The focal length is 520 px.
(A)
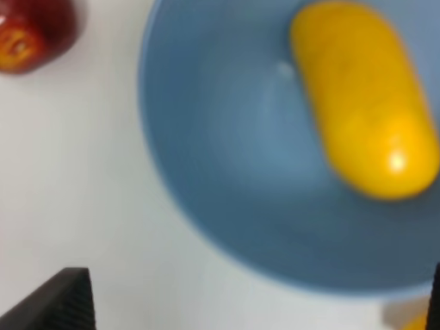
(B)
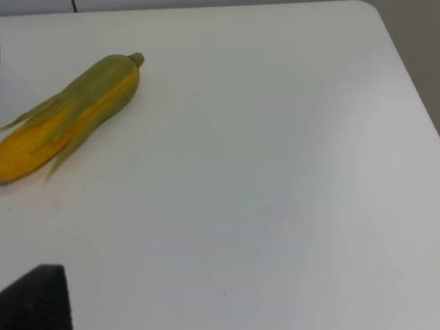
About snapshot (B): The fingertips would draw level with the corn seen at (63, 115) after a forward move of 37.2 cm.
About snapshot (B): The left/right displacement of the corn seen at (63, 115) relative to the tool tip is 17.8 cm left.
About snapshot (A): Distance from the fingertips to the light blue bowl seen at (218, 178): 15.7 cm.
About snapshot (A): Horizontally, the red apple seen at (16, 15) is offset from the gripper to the left.
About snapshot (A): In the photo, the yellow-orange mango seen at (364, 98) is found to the right of the gripper.
